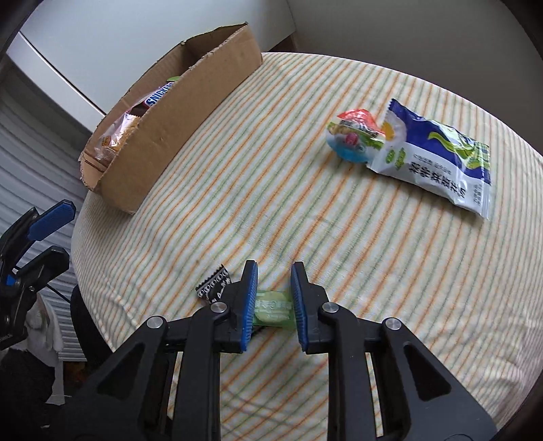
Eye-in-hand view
viewer distance to point <285, 132> = 17 cm
distance from camera to point <372, 78> = 16 cm
camera-to-point <307, 132> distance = 16 cm
d(point <153, 249>, point <307, 132>) = 17 cm
distance point <241, 365> to point <285, 132> = 18 cm
lens-to-point <153, 249> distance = 16 cm
camera range to point <241, 365> = 11 cm
